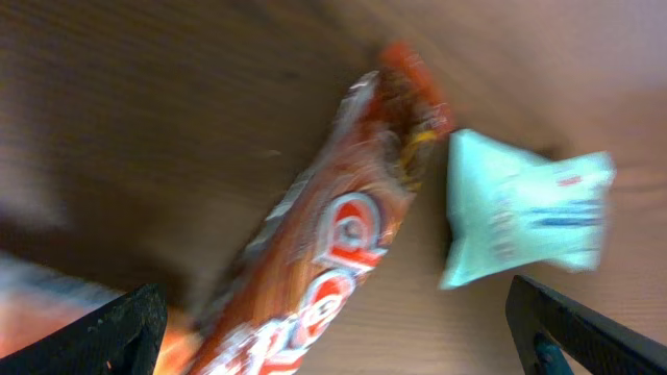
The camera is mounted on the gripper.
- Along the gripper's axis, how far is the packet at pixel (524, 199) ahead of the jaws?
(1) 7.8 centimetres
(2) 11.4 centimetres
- 2
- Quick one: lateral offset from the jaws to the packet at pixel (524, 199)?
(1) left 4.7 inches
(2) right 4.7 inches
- 2
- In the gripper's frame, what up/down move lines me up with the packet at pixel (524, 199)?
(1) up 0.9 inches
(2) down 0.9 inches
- 2
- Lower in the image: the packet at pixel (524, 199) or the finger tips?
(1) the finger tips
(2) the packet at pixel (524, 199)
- 1
